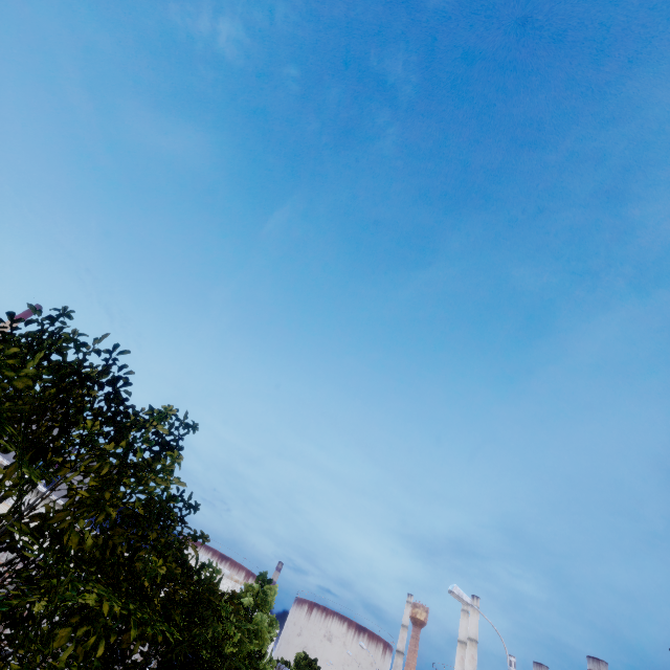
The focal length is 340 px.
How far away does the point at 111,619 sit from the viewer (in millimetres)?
4305

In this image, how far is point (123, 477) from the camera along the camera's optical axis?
4340 mm

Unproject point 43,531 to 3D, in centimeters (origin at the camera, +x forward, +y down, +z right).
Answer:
(403, 236, -351)

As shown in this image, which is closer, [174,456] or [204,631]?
[174,456]

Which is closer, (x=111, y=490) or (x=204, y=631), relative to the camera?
(x=111, y=490)

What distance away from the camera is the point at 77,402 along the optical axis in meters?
4.30

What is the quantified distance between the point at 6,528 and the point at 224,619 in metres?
11.8

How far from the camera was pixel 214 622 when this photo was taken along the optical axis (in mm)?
11219

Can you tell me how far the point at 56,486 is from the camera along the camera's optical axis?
14.6ft

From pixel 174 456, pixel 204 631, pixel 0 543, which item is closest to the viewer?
pixel 0 543

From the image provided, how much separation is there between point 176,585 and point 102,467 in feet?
7.12

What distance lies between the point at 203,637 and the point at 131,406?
10501 mm

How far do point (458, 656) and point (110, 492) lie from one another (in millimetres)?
108641

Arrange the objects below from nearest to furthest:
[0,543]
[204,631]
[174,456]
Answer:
[0,543]
[174,456]
[204,631]

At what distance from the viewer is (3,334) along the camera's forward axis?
16.1 ft

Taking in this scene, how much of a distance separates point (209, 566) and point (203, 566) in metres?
11.3

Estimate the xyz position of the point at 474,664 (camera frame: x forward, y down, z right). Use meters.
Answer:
(72.06, 70.82, 30.06)

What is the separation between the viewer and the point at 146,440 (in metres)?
4.78

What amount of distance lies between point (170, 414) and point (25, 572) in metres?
2.38

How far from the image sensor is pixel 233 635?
39.4ft

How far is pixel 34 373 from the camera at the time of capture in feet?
14.8

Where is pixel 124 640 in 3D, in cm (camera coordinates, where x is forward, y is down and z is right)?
(447, 407, -282)
